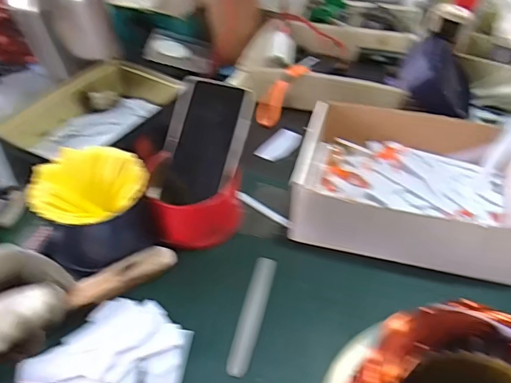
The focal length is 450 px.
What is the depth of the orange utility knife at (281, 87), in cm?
65.3
